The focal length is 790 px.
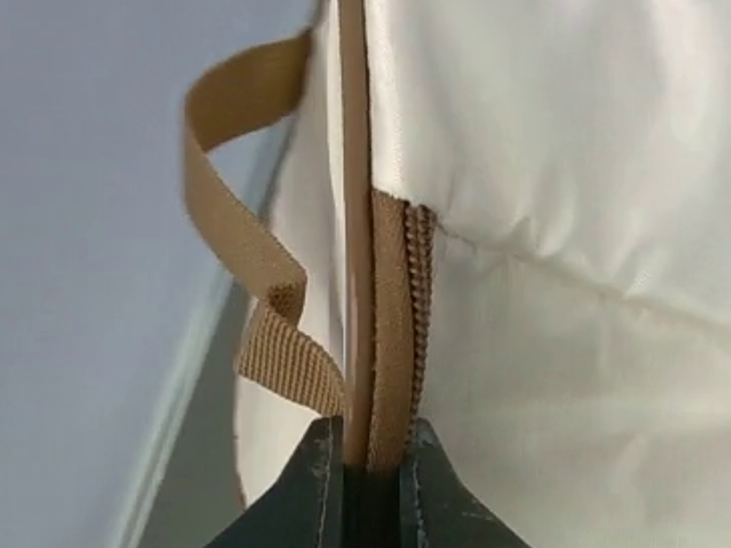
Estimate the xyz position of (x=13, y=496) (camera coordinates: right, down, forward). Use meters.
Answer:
(-0.220, 0.139, 0.479)

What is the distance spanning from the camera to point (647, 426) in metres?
0.256

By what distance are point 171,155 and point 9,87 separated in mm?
123

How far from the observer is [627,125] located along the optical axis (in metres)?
0.247

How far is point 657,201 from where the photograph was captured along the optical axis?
252 millimetres

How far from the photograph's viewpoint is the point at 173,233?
0.538 metres

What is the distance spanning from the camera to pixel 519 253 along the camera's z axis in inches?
9.33

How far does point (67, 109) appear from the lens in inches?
17.58

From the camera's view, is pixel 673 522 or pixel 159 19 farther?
pixel 159 19

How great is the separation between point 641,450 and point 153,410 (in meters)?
0.374

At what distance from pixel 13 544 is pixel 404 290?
46.6cm

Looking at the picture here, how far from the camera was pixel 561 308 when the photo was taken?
0.816ft

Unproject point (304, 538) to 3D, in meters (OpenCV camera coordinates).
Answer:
(-0.007, 0.030, 0.086)

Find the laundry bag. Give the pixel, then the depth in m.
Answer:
(663, 235), 0.254 m

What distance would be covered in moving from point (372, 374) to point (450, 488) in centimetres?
2.5

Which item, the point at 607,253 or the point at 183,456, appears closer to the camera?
the point at 607,253

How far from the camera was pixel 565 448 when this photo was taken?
9.64 inches

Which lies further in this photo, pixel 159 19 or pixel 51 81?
pixel 159 19
